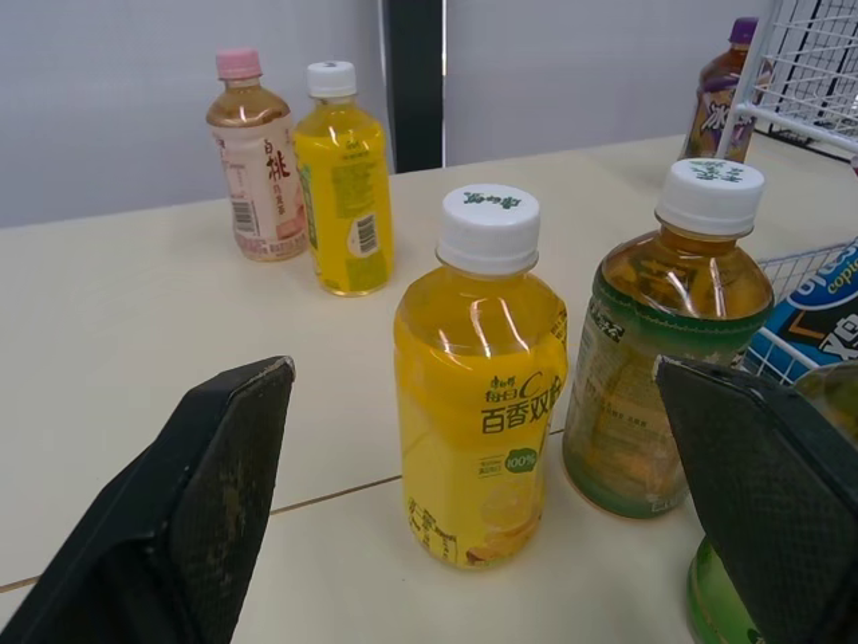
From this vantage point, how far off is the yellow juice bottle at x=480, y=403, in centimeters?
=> Approx. 16.7 cm
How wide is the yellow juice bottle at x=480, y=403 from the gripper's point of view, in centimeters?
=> Approx. 5.8 cm
